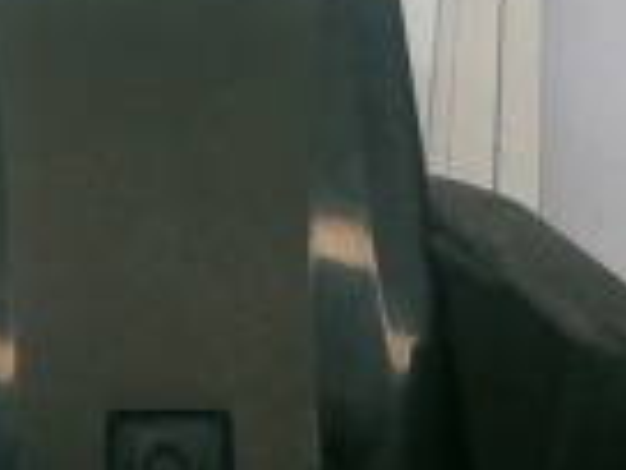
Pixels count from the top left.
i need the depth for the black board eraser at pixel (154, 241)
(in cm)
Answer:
8.8
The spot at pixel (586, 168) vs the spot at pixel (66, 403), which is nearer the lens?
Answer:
spot at pixel (66, 403)
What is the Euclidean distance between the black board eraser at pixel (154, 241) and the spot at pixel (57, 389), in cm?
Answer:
1.6
